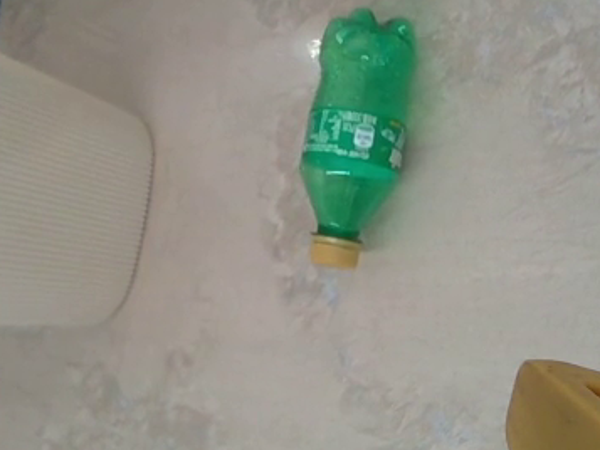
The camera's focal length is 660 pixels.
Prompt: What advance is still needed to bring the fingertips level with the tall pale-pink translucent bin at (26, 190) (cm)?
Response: 36.3

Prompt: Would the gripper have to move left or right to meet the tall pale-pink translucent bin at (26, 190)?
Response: left

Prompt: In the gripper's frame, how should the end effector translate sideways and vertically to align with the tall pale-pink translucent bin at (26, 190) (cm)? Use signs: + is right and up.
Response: -16.7, -17.9

